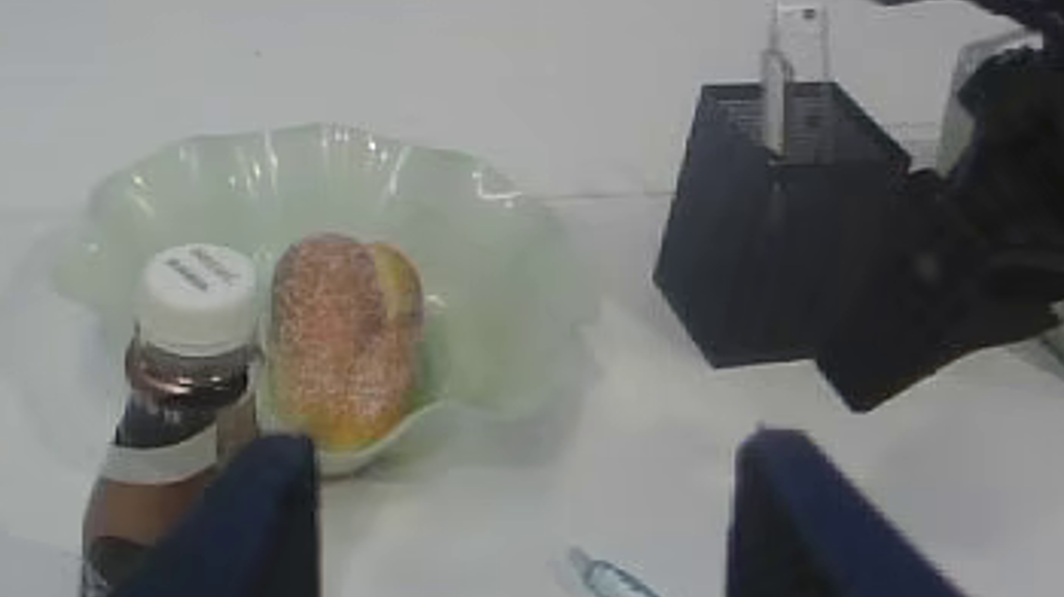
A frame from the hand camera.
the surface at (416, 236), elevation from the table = 23mm
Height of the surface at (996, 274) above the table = 160mm
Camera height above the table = 409mm
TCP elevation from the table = 323mm
